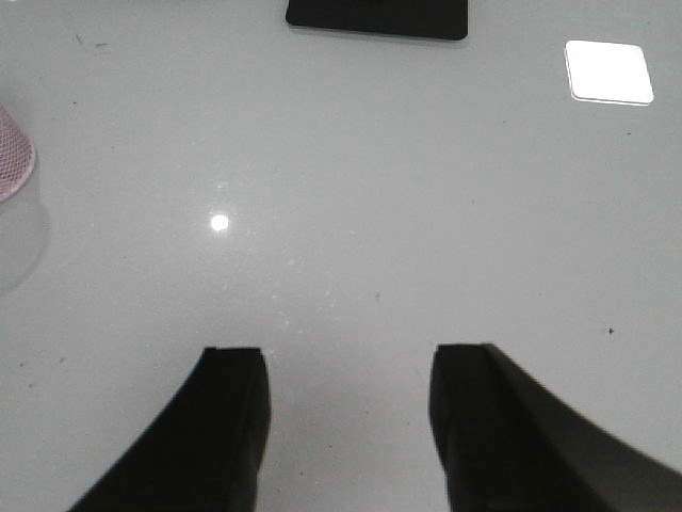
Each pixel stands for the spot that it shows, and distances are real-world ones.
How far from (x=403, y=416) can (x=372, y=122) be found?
0.747 feet

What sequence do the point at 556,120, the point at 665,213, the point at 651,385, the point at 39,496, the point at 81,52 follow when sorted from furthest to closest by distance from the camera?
1. the point at 81,52
2. the point at 556,120
3. the point at 665,213
4. the point at 651,385
5. the point at 39,496

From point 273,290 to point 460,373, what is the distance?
254mm

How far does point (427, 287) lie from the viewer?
1.148 ft

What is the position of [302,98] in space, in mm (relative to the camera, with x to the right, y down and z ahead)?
(-29, -119, 432)

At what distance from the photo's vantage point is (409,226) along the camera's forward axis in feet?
1.223

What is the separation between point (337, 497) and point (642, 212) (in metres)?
0.287

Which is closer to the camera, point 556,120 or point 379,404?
point 379,404

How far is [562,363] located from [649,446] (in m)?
0.063

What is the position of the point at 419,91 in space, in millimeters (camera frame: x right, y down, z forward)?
(68, -127, 437)

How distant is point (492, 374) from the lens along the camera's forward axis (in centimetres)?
10.2

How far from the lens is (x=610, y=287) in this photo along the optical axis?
1.154 feet

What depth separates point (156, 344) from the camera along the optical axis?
329 mm

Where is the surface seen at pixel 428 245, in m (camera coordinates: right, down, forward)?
(0.064, 0.001, 0.365)

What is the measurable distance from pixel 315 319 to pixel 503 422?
0.252 m

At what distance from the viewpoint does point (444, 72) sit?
449mm

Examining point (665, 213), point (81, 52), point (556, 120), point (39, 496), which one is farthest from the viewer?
point (81, 52)

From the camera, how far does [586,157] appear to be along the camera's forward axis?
406mm

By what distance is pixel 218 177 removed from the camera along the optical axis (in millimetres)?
392

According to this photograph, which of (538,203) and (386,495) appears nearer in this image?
(386,495)

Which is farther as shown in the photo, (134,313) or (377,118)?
(377,118)

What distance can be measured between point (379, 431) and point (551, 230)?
0.609 ft

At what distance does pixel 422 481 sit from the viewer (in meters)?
0.292
